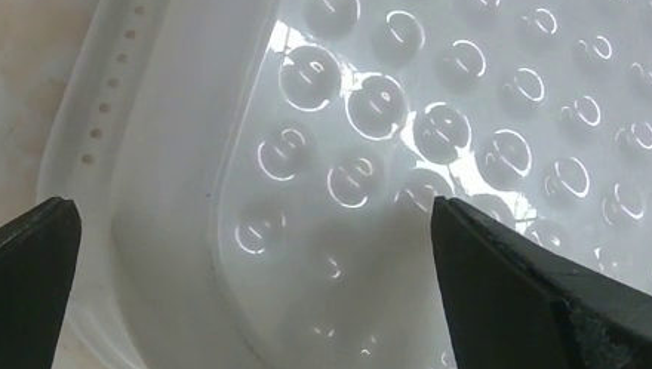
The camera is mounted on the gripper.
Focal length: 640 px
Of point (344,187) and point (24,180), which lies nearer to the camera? point (344,187)
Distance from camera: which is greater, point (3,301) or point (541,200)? point (541,200)
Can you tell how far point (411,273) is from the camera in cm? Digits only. 15.7
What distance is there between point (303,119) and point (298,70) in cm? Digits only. 1.1
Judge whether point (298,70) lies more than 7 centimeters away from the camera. Yes.
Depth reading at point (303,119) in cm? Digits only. 14.4
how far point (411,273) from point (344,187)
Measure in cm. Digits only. 2.7
